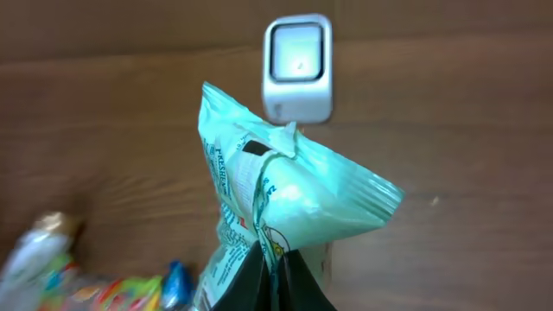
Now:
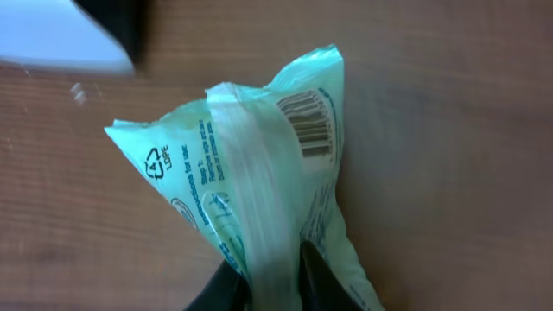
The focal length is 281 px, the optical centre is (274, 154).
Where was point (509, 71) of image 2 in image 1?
[449, 109]
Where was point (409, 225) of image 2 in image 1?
[430, 155]
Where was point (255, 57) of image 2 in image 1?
[366, 112]
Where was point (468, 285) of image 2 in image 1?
[455, 171]
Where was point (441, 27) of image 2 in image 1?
[425, 100]
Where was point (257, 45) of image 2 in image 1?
[366, 109]
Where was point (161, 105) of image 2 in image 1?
[335, 129]
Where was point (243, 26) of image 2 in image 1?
[360, 104]
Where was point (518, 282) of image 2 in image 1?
[470, 168]
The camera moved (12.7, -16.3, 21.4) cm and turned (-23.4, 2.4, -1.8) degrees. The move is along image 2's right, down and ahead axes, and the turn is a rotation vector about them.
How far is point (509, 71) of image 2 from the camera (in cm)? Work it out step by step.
Same point in image 1: (449, 109)
Lens distortion: small
With the camera's turn undone = (449, 109) rotated by (23.4, -2.4, 1.8) degrees = (463, -15)
Parallax in y = -15 - 71 = -86 px
Pixels from centre = -15 - 154 = -169 px
Depth = (focal length * move down - pixels from centre * move ahead) / parallax = (281 * (-16.3) - (-169) * 21.4) / (-86) = (-4580.3 - (-3616.6)) / (-86) = -963.7 / (-86) = 11.2 cm
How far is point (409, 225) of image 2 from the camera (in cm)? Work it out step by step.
Same point in image 1: (430, 155)
Lens distortion: small
With the camera's turn undone = (430, 155) rotated by (23.4, -2.4, 1.8) degrees = (429, 40)
Parallax in y = 40 - 225 = -185 px
Pixels from centre = 40 - 154 = -114 px
Depth = (focal length * move down - pixels from centre * move ahead) / parallax = (281 * (-16.3) - (-114) * 21.4) / (-185) = (-4580.3 - (-2439.6)) / (-185) = -2140.7 / (-185) = 11.6 cm
